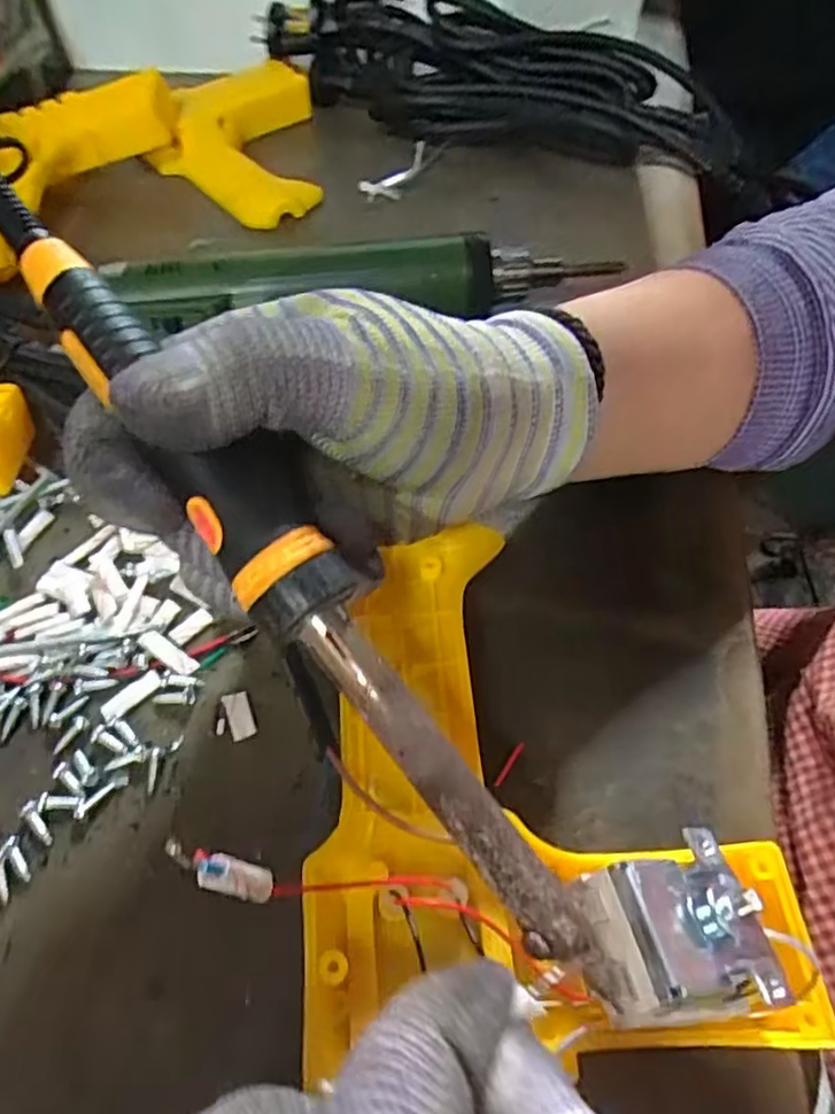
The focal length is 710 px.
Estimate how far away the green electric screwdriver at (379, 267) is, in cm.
33.7
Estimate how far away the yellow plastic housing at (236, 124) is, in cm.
46.0
